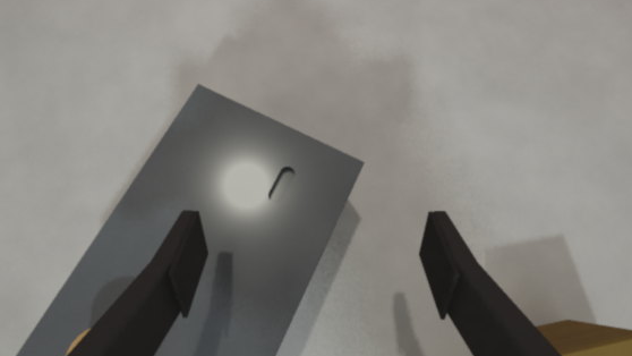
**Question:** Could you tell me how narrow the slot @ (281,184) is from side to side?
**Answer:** 6 mm

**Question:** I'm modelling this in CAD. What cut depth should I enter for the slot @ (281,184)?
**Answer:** 4 mm

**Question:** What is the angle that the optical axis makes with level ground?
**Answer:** 74°

